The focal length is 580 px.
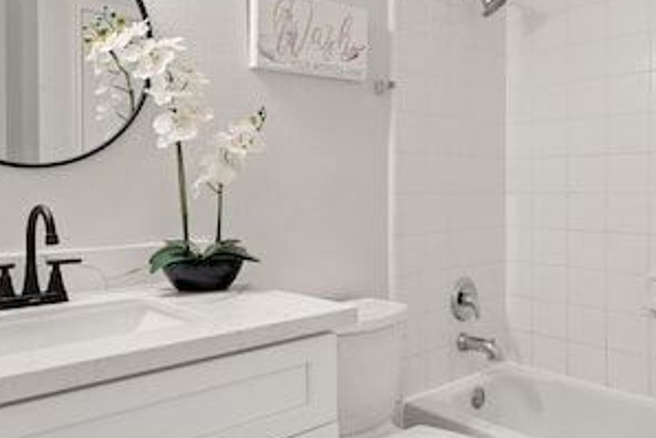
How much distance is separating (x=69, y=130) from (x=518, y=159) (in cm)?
195

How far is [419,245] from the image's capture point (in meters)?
2.23

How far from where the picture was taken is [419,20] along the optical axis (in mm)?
2204

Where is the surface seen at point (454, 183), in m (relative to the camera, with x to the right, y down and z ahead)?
(0.51, -0.15, 2.38)

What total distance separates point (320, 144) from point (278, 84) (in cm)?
24

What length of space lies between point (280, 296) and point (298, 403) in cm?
29

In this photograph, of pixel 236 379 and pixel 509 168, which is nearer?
pixel 236 379

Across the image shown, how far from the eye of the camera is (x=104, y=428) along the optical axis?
2.86 feet

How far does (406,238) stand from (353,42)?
73 cm

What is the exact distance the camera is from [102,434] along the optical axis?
871 millimetres

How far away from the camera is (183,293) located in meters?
1.39

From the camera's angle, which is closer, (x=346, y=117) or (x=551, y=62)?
(x=346, y=117)

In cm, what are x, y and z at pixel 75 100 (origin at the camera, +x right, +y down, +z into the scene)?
(-60, -29, 134)

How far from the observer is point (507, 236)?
2.67 metres

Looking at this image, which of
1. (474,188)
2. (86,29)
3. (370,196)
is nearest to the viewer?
(86,29)

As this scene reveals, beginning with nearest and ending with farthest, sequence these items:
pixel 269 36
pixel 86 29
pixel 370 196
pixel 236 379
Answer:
pixel 236 379 < pixel 86 29 < pixel 269 36 < pixel 370 196

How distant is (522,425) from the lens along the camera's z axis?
2.47m

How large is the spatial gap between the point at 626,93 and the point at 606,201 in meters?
0.43

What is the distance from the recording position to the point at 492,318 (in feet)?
8.49

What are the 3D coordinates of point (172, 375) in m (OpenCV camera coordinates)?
(-0.25, 0.25, 0.95)

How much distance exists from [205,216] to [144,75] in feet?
1.43

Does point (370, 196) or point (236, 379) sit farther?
point (370, 196)

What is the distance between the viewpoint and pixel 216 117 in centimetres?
161
